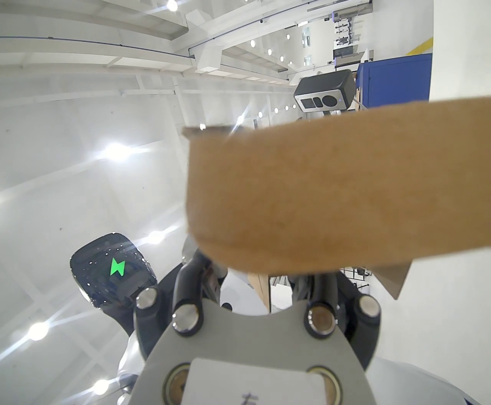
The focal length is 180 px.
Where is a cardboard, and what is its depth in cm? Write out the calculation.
Location: (386, 186)
Edges: (334, 116), (351, 264)
Size in the image = √((351 - 334)² + (264 - 116)²) = 149 px
Real size ≈ 5.1 cm
Distance = focal length × real size / size in the image = 180 × 5.1 / 149 = 6.2 cm
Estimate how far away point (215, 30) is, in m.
3.843
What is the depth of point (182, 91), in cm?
430.2
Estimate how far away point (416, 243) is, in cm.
6.2
